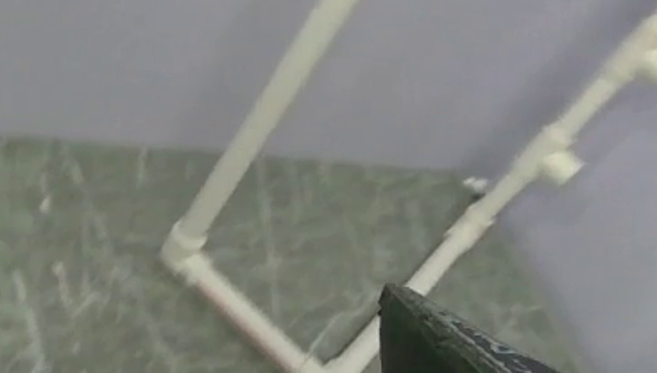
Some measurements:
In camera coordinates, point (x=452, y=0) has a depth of 0.858 metres.
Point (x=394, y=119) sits 0.976 metres from the camera.
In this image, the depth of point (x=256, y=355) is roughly 0.720 metres.
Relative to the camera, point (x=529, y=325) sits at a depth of 0.966 metres.
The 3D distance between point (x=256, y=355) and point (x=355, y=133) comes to 0.345 metres.
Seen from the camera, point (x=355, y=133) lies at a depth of 0.966 metres.
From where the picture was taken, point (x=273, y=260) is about 0.814 metres away.
